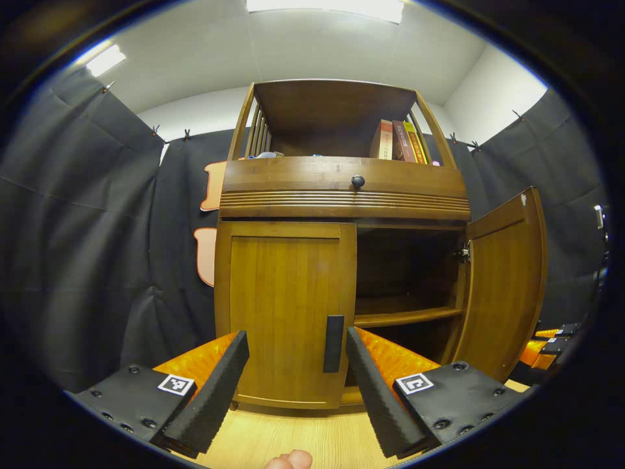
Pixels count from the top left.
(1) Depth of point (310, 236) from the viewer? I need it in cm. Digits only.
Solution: 39.7
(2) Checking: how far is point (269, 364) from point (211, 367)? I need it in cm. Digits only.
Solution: 35.2
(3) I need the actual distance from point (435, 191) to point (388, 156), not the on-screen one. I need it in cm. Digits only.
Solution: 23.6
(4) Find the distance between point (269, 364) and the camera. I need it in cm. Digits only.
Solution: 35.3
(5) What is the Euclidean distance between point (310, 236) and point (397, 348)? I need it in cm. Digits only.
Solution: 30.5
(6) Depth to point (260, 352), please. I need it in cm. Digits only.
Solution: 35.6
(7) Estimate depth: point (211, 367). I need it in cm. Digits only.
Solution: 8.4
